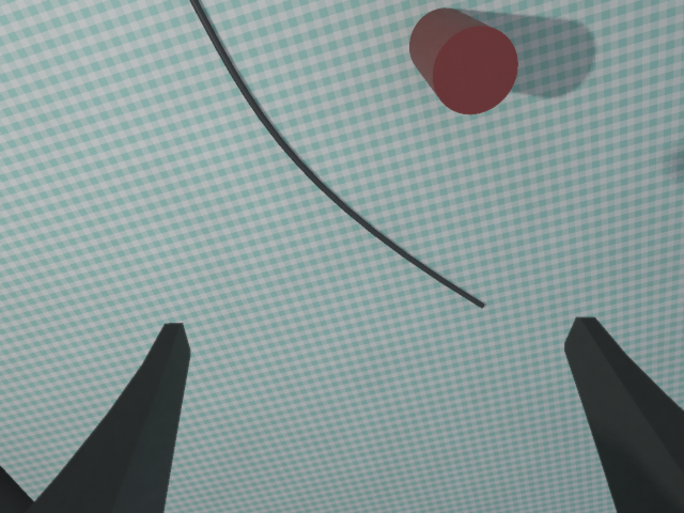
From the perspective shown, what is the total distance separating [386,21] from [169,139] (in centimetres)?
16.2

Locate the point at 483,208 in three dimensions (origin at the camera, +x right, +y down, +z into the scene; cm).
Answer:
(10.5, -3.5, 39.3)

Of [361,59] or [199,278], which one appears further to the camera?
[199,278]

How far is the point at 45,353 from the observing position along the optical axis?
0.451m

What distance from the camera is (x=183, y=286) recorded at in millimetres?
420

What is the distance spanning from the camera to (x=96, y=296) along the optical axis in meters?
0.423

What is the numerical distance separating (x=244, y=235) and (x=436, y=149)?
15.4cm

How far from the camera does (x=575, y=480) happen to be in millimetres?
554

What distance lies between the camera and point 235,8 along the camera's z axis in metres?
0.320

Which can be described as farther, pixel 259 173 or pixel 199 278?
pixel 199 278

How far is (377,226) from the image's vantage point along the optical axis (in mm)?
398

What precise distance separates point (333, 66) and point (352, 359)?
245 mm

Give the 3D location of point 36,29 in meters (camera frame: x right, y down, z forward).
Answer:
(-0.186, -0.138, 0.324)

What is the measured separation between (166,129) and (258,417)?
0.905ft

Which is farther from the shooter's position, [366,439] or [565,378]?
[366,439]

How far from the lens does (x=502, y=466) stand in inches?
21.26

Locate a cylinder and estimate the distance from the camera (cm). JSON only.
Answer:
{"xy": [464, 60], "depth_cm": 25.8}

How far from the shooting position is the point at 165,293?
42.3 centimetres
